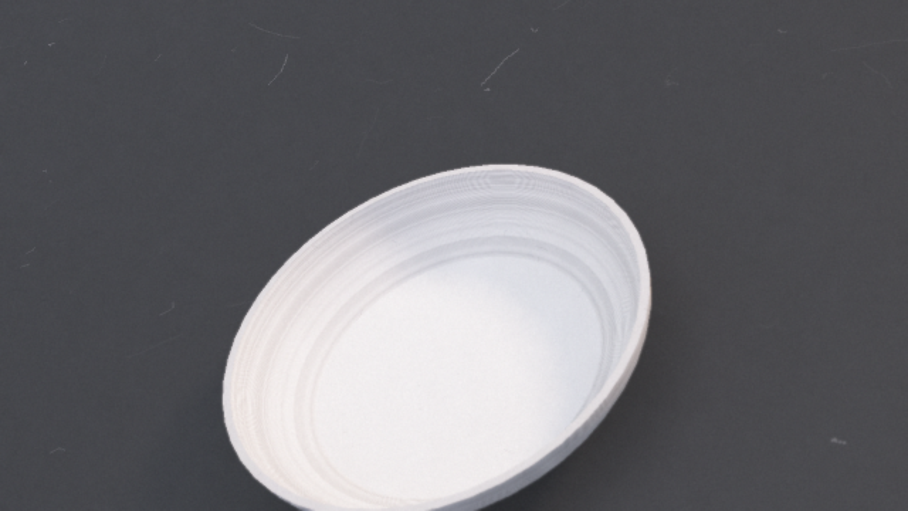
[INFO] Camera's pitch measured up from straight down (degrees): 50
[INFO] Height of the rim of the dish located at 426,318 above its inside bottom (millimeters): 21
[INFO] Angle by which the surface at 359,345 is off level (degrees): 0
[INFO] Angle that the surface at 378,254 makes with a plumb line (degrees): 44
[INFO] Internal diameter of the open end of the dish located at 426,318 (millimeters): 117
